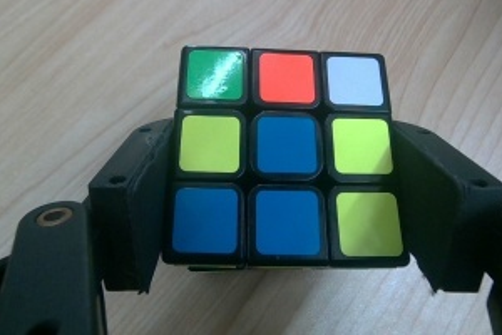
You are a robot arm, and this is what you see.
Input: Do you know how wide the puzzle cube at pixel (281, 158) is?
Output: around 5.3 cm
